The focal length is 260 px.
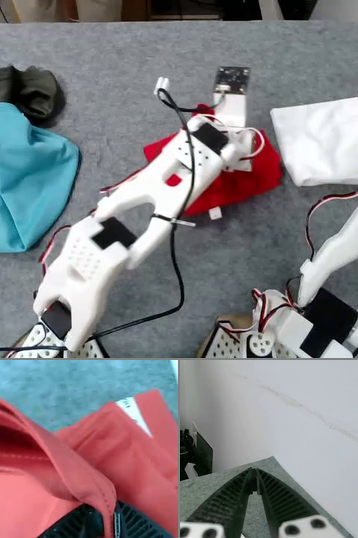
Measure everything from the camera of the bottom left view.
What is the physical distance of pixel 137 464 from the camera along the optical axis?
0.497 feet

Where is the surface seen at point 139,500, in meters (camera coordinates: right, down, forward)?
(0.029, 0.030, 0.147)

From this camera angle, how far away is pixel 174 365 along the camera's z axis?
0.18 meters

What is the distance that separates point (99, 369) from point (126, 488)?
91 mm

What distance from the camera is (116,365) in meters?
0.19

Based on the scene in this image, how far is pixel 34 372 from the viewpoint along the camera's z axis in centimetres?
18.6

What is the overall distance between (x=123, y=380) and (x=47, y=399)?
0.182 ft

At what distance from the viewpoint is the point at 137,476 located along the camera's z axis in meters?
0.15

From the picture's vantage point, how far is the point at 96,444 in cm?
15.3

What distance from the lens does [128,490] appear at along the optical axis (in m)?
0.15

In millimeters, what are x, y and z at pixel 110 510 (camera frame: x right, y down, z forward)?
(10, 29, 120)

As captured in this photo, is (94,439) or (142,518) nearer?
(142,518)

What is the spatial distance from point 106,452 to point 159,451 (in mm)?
32

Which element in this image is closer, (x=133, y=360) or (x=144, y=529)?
(x=144, y=529)

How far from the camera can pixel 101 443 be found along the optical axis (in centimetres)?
15.3

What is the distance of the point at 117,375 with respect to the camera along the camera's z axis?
0.624 feet

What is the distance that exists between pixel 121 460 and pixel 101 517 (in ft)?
0.14

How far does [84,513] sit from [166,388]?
118 mm

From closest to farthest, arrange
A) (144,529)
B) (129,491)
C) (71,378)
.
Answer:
(144,529)
(129,491)
(71,378)

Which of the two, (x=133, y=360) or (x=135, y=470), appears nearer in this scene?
(x=135, y=470)

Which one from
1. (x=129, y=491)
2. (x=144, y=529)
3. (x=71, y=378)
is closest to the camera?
(x=144, y=529)

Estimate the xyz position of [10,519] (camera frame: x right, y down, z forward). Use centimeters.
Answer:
(-4.5, 4.1, 15.5)
